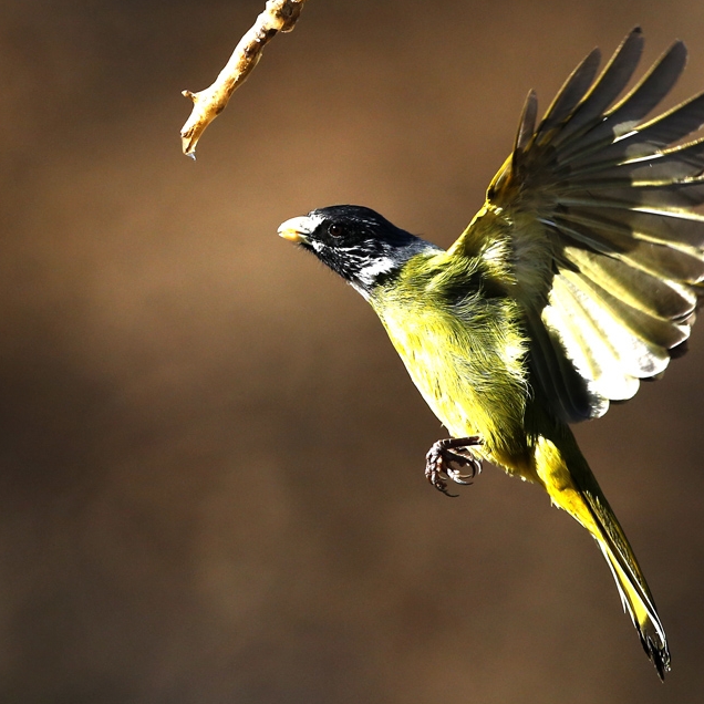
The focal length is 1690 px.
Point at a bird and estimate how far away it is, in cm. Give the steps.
Location: (559, 287)
Edges: (451, 496), (641, 33)
Apparent size = √((641 - 451)² + (496 - 33)²) = 500 px
Physical size ≈ 17.5 cm
Depth = focal length · physical size / apparent size = 1690 · 17.5 / 500 = 59.1 cm
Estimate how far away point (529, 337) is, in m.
0.611
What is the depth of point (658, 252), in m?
0.568
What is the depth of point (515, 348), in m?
0.613
